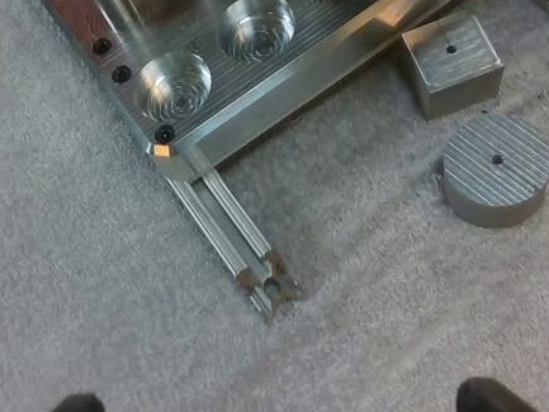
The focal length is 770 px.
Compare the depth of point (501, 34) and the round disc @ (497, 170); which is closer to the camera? round disc @ (497, 170)
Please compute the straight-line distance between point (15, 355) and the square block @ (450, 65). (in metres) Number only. 0.275
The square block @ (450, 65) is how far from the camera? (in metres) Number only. 0.398
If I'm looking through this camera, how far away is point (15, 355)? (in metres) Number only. 0.412
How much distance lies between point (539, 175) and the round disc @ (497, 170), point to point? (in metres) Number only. 0.019
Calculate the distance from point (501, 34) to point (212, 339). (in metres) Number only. 0.229
